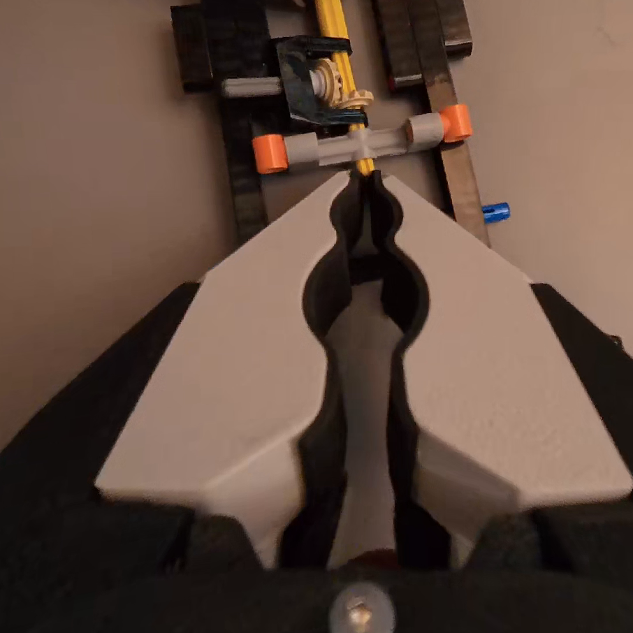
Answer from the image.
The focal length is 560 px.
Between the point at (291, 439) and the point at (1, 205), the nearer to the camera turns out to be the point at (291, 439).
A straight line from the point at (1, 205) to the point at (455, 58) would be 5 in long.
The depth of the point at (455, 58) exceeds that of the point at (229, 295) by 2 in.
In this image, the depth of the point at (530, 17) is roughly 6 in.
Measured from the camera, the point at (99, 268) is 6 in away.
